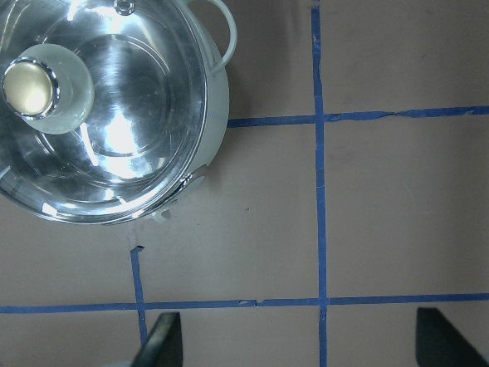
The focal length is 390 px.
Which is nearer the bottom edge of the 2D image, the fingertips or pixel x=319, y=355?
Pixel x=319, y=355 is nearer the bottom of the 2D image than the fingertips.
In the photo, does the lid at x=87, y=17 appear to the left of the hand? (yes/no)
Yes.
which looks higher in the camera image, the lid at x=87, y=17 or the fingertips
The lid at x=87, y=17 is higher in the camera image.
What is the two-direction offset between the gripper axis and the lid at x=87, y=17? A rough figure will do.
Shift 18 cm left and 19 cm up.
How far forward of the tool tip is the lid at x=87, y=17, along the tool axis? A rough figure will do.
Around 22 cm forward.
